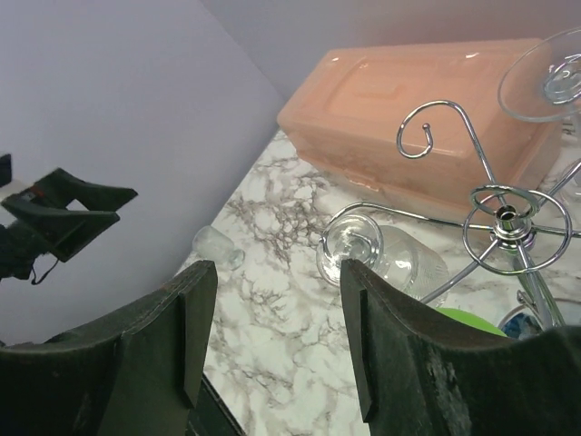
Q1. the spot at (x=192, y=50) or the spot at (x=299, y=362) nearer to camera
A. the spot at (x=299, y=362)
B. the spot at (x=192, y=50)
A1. A.

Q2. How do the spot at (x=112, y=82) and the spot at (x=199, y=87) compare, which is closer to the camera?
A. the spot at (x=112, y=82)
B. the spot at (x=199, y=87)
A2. A.

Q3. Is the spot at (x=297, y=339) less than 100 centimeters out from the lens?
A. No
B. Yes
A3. B.

